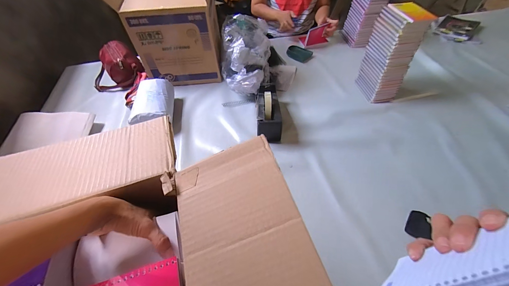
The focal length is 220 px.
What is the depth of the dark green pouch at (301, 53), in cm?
99.8
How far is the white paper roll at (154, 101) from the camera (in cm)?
75.5
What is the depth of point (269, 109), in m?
0.678
